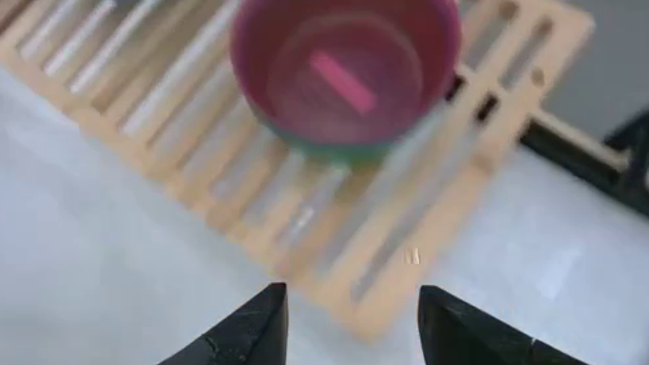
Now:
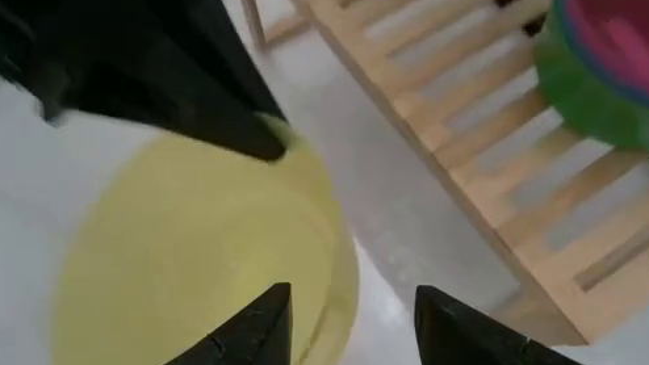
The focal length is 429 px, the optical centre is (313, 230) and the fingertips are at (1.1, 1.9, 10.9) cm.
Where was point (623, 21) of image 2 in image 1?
[324, 54]
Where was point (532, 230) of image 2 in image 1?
[304, 262]
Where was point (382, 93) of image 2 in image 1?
[152, 180]
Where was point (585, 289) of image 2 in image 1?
[358, 299]
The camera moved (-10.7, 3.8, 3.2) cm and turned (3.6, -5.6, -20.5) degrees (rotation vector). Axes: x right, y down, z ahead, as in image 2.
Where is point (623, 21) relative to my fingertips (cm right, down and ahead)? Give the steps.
In image 1: (324, 54)
Lens distortion: small
Corrected for the turn = (324, 54) rotated by (-3.6, 5.6, 20.5) degrees = (421, 104)
Parallax in x = 421 - 623 = -202 px
Pixels from centre = 421 - 313 = 108 px
Depth = (focal length × move right - pixels from centre × move ahead) / parallax = (429 × (-10.7) - 108 × 3.2) / (-202) = (-4590.3 - 345.6) / (-202) = -4935.9 / (-202) = 24.4 cm
Right of the camera ≈ 17.8 cm
Down from the camera ≈ -12.1 cm
Offset = (right, down, depth) - fingertips = (17.8, -12.1, 24.4) - (1.1, 1.9, 10.9) = (16.7, -14.0, 13.5) cm
Would closing now pinch that exact spot? no
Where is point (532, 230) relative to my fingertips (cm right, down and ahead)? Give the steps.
In image 1: (304, 262)
Lens distortion: small
Corrected for the turn = (304, 262) rotated by (-3.6, 5.6, 20.5) degrees = (330, 291)
Parallax in x = 330 - 532 = -202 px
Pixels from centre = 330 - 313 = 17 px
Depth = (focal length × move right - pixels from centre × move ahead) / parallax = (429 × (-10.7) - 17 × 3.2) / (-202) = (-4590.3 - 54.4) / (-202) = -4644.7 / (-202) = 23.0 cm
Right of the camera = (x - centre x) × depth / focal length = (532 - 313) × 23.0 / 429 = 11.7 cm
Down from the camera = (y - centre y) × depth / focal length = (230 - 230) × 23.0 / 429 = 0.0 cm
Offset = (right, down, depth) - fingertips = (11.7, 0.0, 23.0) - (1.1, 1.9, 10.9) = (10.6, -1.9, 12.1) cm
Would closing now pinch that exact spot? no
